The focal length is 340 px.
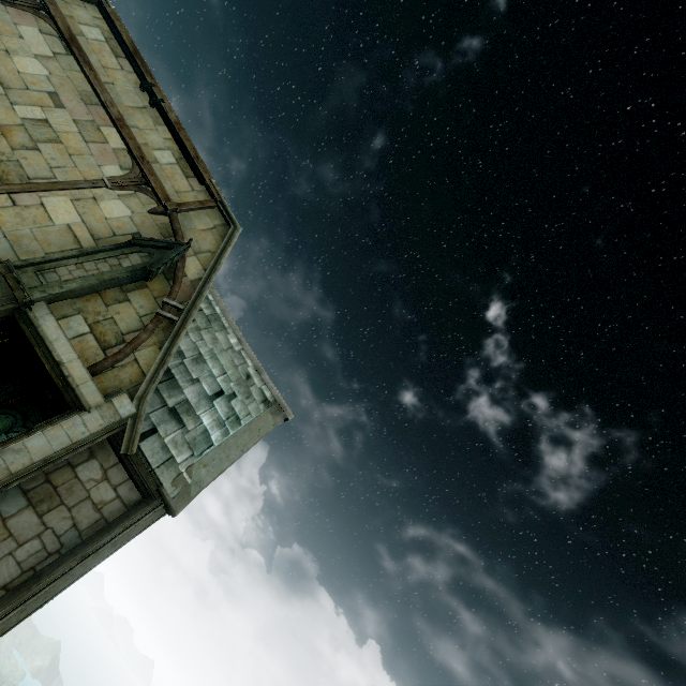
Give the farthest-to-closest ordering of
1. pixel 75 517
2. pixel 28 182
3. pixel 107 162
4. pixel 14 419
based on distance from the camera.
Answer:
pixel 14 419, pixel 107 162, pixel 28 182, pixel 75 517

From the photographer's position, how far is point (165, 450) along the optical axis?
28.5 ft

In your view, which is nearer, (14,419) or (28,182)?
(28,182)

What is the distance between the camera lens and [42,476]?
715cm

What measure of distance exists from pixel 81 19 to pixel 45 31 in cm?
150

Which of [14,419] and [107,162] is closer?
[107,162]

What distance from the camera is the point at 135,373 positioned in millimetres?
8578

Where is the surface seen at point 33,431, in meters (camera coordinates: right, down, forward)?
(-6.29, 1.80, 6.97)

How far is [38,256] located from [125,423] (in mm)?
4483

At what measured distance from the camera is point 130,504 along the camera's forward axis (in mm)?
7895

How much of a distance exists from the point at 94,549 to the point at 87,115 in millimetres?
11517

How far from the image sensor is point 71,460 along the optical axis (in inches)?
296

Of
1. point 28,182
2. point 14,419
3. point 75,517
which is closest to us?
point 75,517

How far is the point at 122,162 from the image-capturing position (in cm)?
1016

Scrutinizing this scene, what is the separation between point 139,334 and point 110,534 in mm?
4557

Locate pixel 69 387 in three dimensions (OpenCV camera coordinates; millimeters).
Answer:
(-6007, 976, 7523)

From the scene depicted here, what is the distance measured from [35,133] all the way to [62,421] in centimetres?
765

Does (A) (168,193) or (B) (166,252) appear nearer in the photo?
(B) (166,252)

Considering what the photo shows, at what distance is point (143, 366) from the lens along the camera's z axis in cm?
873

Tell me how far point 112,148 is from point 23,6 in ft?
15.0

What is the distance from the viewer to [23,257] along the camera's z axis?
794cm

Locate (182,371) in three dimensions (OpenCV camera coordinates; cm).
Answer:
(-478, 85, 1023)

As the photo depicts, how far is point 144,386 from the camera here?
8469 mm
